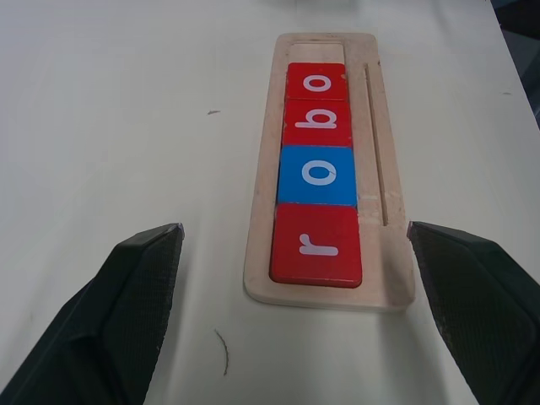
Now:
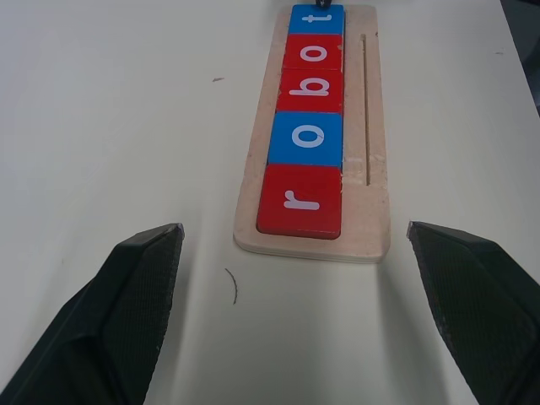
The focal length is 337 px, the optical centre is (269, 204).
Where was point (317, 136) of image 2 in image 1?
moved
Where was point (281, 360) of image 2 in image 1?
out of view
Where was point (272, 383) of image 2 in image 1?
out of view
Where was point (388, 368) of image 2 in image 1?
out of view
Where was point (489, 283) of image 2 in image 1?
on the gripper
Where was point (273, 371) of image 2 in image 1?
out of view
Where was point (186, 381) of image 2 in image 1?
out of view
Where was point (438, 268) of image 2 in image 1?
on the gripper
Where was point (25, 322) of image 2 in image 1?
out of view
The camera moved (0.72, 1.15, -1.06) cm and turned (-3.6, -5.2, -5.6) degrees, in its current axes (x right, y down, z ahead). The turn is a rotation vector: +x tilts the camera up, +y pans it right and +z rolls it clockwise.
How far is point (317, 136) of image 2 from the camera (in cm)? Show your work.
Same point in image 1: it moved, so can't triangulate
Estimated depth ≈ 14.5 cm
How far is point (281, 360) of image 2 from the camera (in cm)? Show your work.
Same point in image 1: out of view, so can't triangulate
Estimated depth ≈ 11.1 cm
